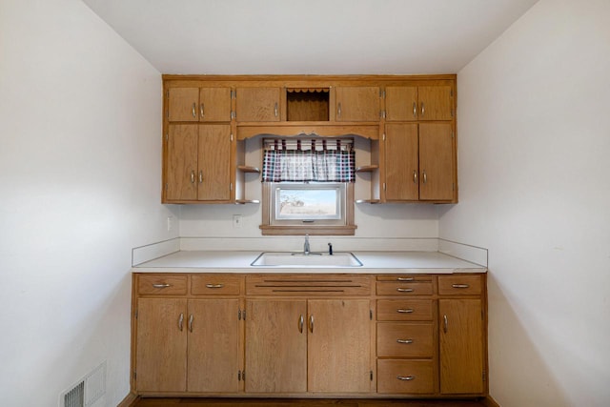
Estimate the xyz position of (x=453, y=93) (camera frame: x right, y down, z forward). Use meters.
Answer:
(1.21, -0.90, 2.40)

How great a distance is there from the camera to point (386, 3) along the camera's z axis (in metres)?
1.57

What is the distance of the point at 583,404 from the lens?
132 centimetres

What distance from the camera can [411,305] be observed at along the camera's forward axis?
2014mm

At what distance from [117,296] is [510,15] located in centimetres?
290

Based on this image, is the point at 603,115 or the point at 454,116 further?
the point at 454,116

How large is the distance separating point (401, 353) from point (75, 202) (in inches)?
85.8

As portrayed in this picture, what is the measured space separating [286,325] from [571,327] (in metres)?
1.54

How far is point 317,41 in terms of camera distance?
1911 millimetres

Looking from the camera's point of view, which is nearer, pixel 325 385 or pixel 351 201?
pixel 325 385

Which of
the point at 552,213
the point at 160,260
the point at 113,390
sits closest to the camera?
the point at 552,213

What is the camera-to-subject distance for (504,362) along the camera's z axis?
182cm

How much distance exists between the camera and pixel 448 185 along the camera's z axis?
2.40 m

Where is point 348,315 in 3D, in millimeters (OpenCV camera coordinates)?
(297, 770, 2006)

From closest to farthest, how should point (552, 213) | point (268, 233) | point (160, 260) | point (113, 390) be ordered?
point (552, 213)
point (113, 390)
point (160, 260)
point (268, 233)

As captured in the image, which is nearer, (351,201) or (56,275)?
(56,275)

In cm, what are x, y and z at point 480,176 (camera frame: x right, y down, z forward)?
(125, -19, 208)

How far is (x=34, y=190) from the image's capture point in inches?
51.4

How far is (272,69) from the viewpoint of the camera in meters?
2.30

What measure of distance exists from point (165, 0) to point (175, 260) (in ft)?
5.51

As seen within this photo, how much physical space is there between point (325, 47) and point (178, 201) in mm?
1637

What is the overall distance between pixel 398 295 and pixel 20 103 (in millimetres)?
2265

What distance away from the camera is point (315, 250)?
274 centimetres
